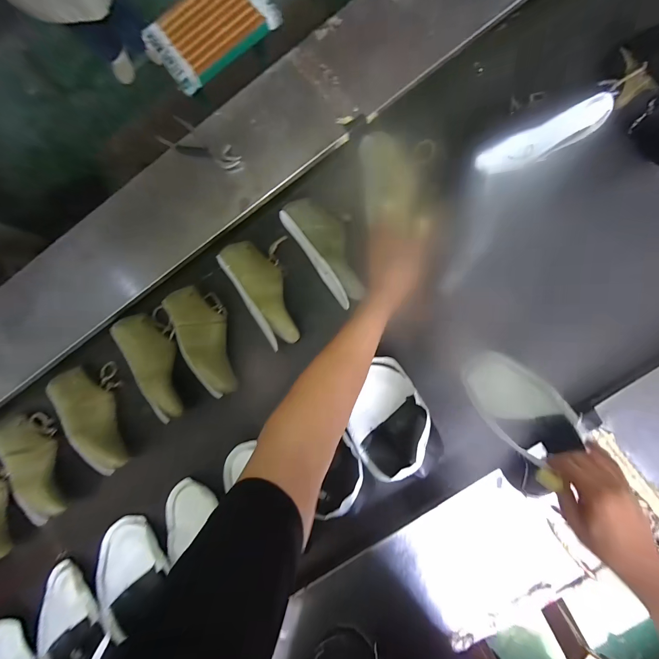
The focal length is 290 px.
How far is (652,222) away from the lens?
1.724 feet

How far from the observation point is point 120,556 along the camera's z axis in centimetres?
65.5

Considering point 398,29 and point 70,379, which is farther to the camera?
point 70,379

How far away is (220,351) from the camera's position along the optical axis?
627 mm

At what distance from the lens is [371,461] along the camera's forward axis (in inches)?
22.65

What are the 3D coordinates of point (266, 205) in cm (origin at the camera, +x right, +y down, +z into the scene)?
(-12.9, -25.6, 59.9)

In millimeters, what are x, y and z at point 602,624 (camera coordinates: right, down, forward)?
(1031, 1116, 1097)

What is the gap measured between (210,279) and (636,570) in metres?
0.761

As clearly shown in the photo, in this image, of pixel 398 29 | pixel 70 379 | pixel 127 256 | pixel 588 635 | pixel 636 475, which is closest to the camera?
pixel 636 475

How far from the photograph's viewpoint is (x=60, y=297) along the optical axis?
726mm

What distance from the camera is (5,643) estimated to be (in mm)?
674

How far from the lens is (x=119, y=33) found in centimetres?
134.7

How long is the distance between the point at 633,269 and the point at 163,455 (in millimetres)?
1003

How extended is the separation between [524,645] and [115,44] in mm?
3095

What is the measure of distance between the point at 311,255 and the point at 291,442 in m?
0.382

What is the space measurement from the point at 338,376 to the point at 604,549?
0.342m

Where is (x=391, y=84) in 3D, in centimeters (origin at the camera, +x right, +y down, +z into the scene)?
(12.2, -47.8, 56.7)

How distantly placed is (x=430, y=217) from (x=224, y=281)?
46.1cm

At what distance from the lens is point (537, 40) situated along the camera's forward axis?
575 mm

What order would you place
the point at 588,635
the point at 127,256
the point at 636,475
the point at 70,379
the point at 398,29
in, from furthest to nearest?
the point at 588,635
the point at 127,256
the point at 70,379
the point at 398,29
the point at 636,475

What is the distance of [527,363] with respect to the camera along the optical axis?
57.4cm

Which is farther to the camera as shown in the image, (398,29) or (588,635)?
(588,635)
